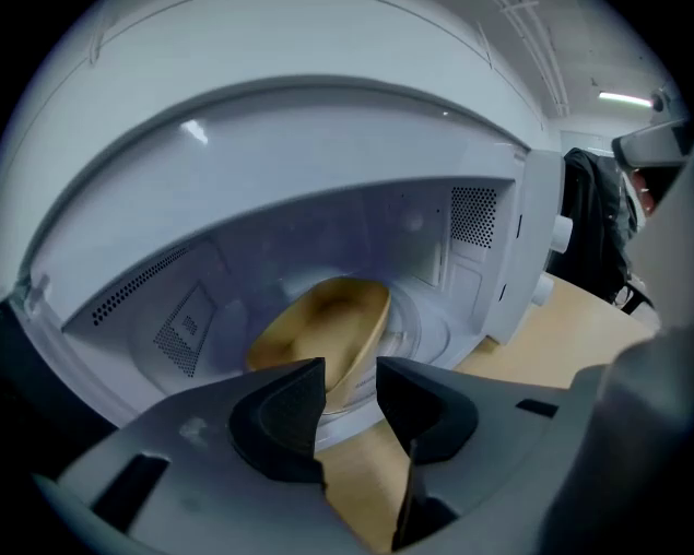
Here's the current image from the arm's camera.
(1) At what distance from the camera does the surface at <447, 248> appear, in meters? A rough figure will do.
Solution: Approximately 0.17 m.
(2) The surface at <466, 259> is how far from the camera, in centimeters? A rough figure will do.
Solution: Estimated at 16 cm.
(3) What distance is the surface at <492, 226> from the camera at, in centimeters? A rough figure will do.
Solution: The depth is 12 cm.
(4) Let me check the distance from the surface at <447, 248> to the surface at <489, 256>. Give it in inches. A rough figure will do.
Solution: It's about 2 in.
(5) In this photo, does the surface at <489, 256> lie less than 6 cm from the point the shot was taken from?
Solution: No
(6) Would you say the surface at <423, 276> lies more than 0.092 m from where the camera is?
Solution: Yes
